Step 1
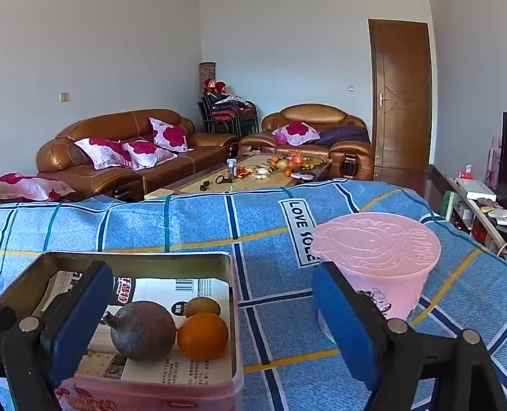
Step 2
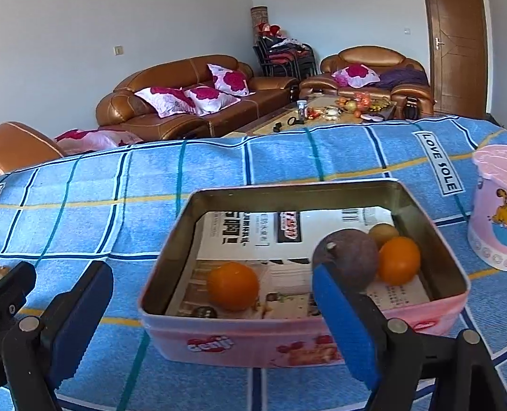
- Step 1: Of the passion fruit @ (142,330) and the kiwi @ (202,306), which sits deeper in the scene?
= kiwi
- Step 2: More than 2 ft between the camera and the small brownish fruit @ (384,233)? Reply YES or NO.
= NO.
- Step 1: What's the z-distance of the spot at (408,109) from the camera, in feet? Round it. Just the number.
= 12
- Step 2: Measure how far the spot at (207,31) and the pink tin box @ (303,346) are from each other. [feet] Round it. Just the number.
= 12
